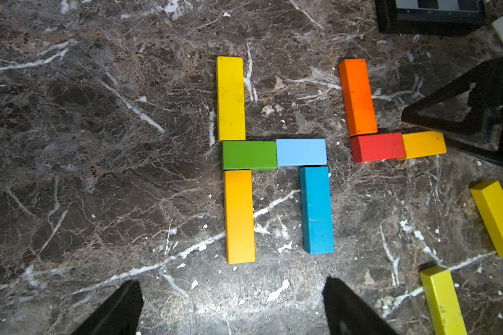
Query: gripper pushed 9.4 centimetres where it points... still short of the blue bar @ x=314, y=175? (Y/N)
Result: Y
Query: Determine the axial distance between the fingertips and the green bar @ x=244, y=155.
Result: The fingertips would draw level with the green bar @ x=244, y=155 after a forward move of 15.7 centimetres.
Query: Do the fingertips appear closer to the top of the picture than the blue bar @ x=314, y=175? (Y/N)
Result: N.
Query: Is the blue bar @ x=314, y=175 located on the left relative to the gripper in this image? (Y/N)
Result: N
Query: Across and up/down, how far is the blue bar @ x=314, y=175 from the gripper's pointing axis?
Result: To center the blue bar @ x=314, y=175 on the tool axis, the gripper moves 9.7 centimetres right and 3.7 centimetres down.
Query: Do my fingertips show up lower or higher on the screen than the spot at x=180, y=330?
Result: The fingertips are higher in the image.
